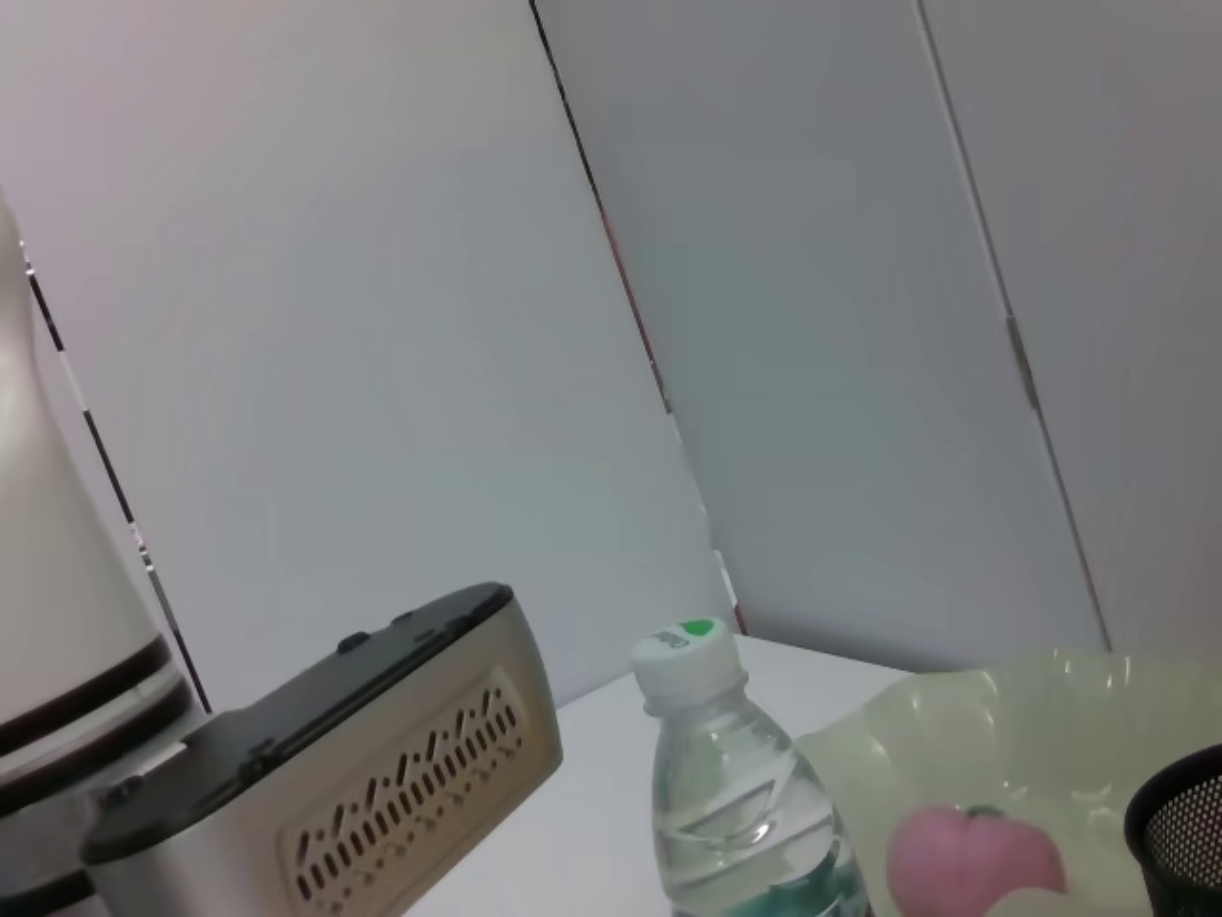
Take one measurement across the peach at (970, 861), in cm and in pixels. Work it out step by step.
Physical size ≈ 6.4 cm
Edge pixels: (886, 861), (1060, 861)
Size in the image = 1060 - 886 = 174 px
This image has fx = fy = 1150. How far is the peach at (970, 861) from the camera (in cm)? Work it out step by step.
Distance = focal length × physical size / size in the image = 1150 × 6.4 / 174 = 42.3 cm
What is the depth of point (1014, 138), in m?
0.529
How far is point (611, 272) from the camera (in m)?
0.918
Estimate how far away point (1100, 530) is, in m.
0.569
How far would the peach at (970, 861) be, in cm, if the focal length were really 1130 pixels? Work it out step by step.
Distance = focal length × physical size / size in the image = 1130 × 6.4 / 174 = 41.6 cm
